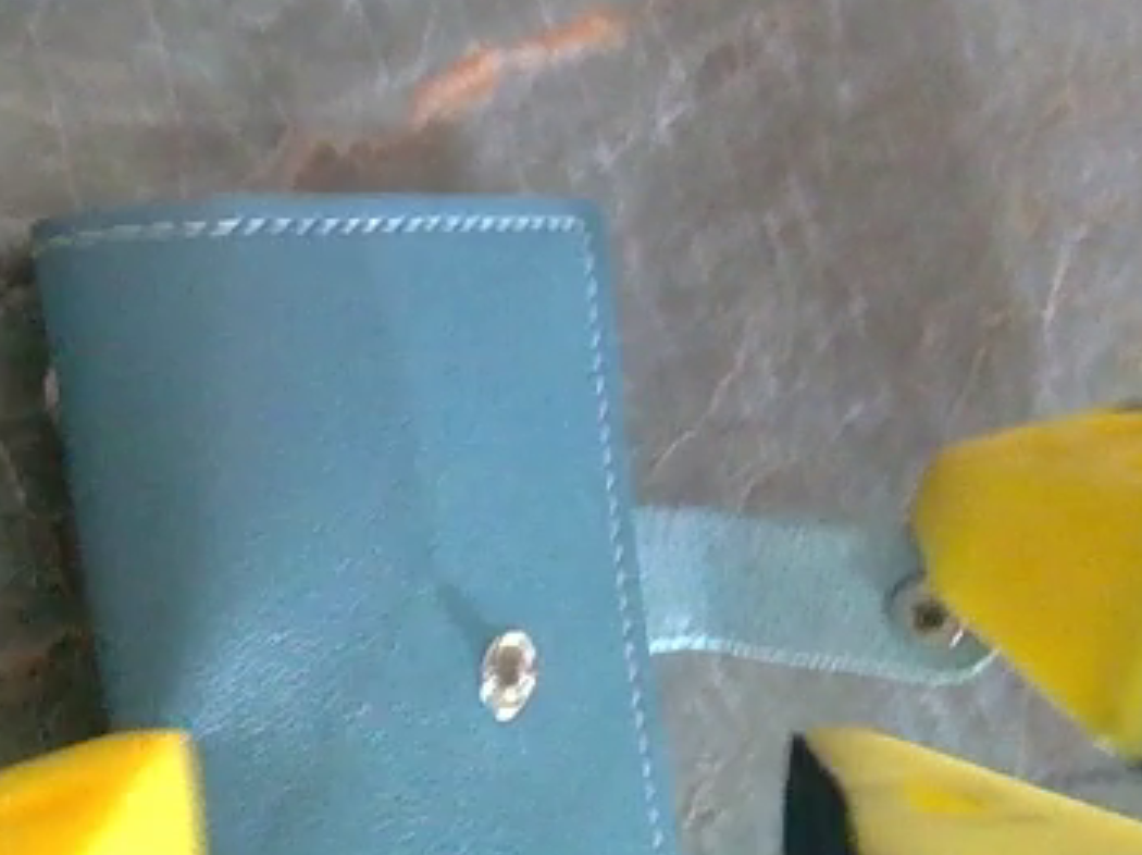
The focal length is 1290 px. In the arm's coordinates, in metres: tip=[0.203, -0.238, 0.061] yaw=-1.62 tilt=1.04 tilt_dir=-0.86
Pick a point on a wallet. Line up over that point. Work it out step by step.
Wallet: pixel (344, 419)
Where the gripper would land: (225, 764)
Offset right in the image ≈ 0.010 m
Offset up in the image ≈ 0.032 m
Image right, in the arm's axes = (cos(yaw), sin(yaw)) = (cos(-1.62), sin(-1.62)) = (-0.049, -0.999)
Image up, in the arm's axes = (-sin(yaw), cos(yaw)) = (0.999, -0.049)
Move = offset right × image right + offset up × image up = 0.010 × (-0.049, -0.999) + 0.032 × (0.999, -0.049) = (0.031, -0.012) m
Goal = tip + move = (0.203, -0.238) + (0.031, -0.012) = (0.234, -0.250) m
Distance to move = √(0.031² + (-0.012)²) = 0.033 m
Already lined up (within 0.02 m)? 0.033 ≥ 0.02, so no
